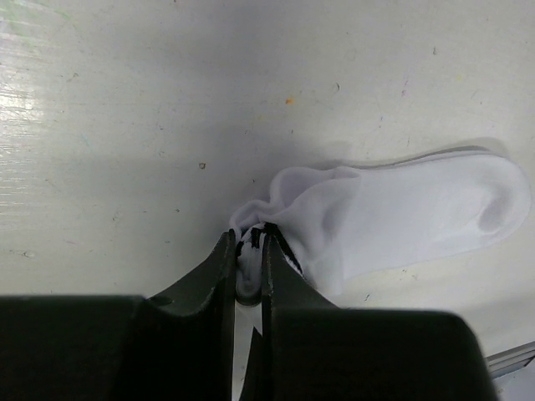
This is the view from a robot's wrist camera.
The white sock located at x=401, y=217 lies to the gripper's right.
Projected onto the approach axis, the distance from the fingertips to the white sock located at x=401, y=217 comes to 1.5 inches.
